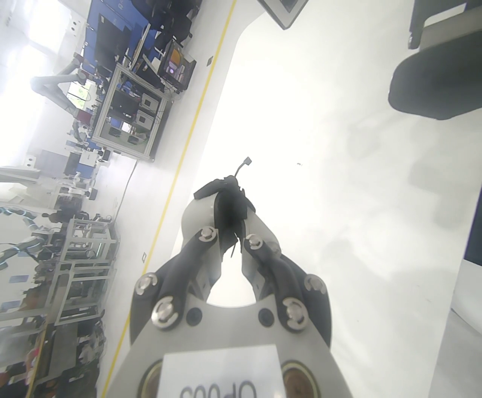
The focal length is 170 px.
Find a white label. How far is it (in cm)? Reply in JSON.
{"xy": [218, 371], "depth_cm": 5.1}
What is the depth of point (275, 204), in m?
0.353
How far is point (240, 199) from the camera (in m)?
0.123
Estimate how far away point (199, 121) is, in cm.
221.6
